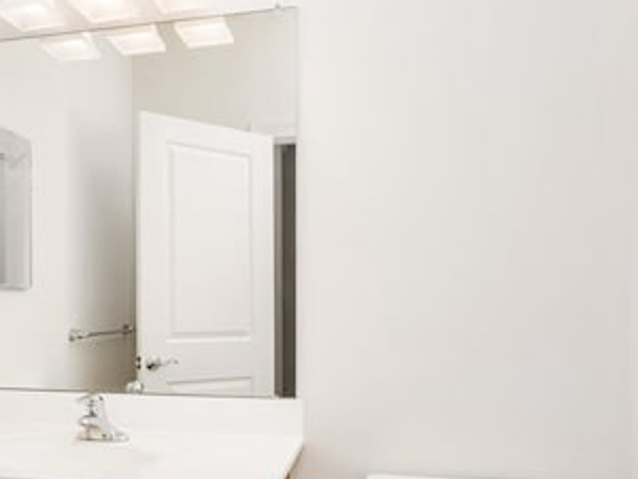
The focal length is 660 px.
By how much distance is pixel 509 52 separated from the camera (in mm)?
1817

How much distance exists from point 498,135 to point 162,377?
109 centimetres

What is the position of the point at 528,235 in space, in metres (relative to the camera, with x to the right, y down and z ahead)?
(0.51, 0.00, 1.77)

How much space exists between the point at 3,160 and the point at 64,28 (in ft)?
1.43

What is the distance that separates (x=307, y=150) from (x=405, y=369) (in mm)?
640

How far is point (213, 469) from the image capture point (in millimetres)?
1403

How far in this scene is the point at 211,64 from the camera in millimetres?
1857

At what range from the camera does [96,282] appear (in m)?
1.81

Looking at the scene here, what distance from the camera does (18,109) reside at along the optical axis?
1.92 metres

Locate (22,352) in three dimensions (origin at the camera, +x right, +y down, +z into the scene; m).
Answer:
(-0.88, 0.33, 1.83)

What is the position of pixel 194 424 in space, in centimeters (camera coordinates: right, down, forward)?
(-34, 51, 175)

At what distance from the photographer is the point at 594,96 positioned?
70.4 inches

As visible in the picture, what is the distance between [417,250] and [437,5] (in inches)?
24.9

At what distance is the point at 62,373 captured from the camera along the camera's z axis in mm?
1801

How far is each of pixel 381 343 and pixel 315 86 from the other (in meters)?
0.71

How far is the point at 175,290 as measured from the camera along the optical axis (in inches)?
71.1

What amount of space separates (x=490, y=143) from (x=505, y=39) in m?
0.26

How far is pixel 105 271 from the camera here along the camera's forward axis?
181 centimetres
